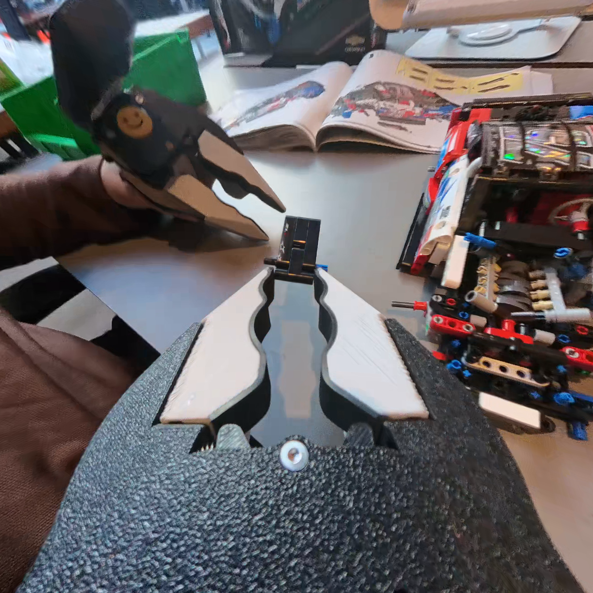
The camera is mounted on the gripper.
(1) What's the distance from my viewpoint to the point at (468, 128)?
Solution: 22.3 cm.
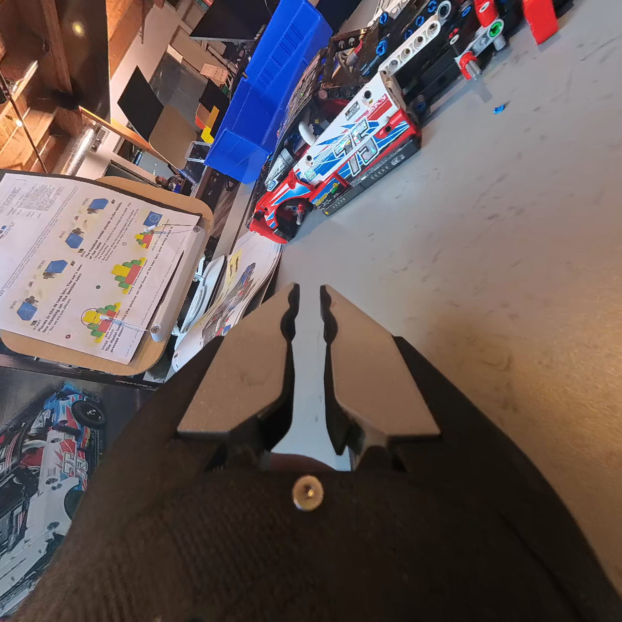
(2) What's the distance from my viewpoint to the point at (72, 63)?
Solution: 442.3 cm.
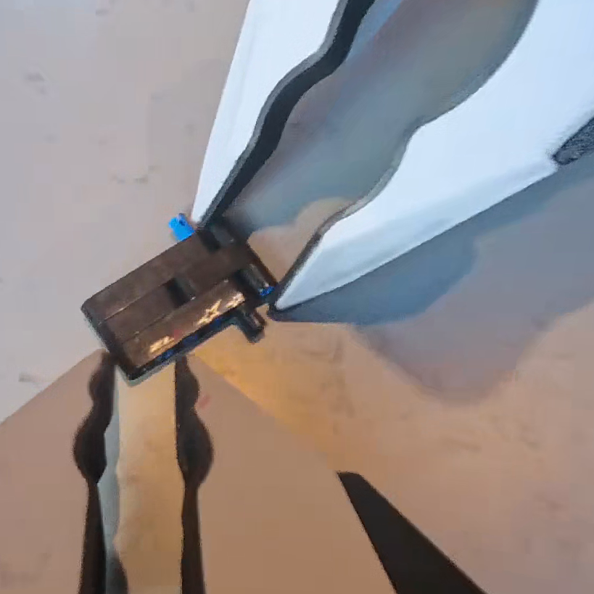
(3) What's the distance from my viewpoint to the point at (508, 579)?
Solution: 14.4 cm.
